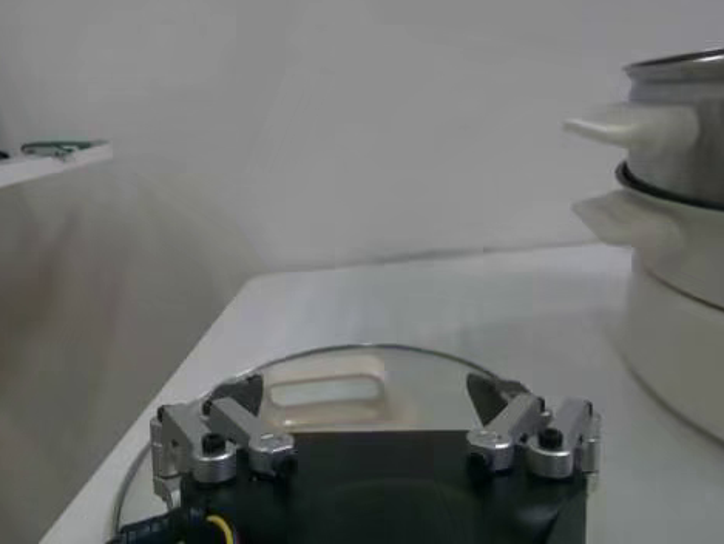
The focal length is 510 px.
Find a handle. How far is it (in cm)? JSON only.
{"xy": [655, 130], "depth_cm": 26.7}
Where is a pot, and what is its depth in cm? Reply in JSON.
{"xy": [721, 124], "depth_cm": 24.7}
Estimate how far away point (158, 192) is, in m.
0.711
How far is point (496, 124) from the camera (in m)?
0.622
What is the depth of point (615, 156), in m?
0.615
